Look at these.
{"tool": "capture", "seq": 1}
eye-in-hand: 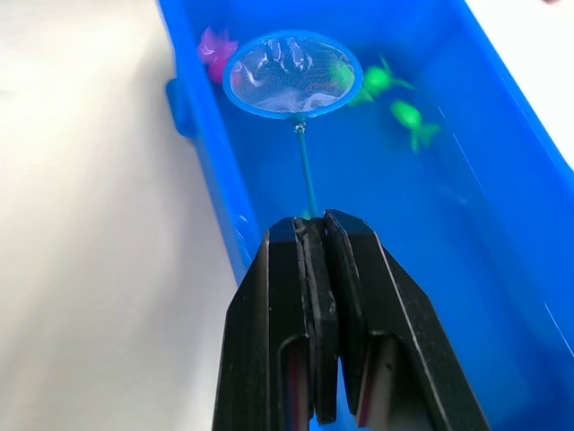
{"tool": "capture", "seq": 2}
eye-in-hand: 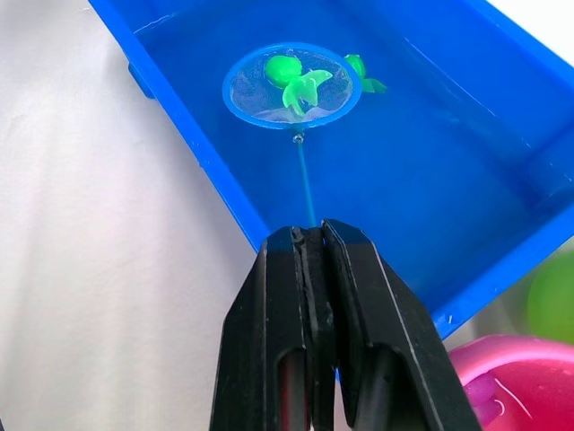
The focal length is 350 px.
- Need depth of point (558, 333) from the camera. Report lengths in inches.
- Roughly 6.7 inches
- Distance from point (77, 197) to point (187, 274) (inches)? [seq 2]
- Roughly 3.9 inches
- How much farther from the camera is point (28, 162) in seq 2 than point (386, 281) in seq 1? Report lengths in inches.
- 7.4 inches
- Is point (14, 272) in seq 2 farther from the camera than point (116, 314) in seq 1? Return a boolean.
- True
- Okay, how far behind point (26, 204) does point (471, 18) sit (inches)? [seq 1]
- Roughly 1.7 inches
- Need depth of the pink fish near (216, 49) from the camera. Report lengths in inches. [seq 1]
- Roughly 8.3 inches
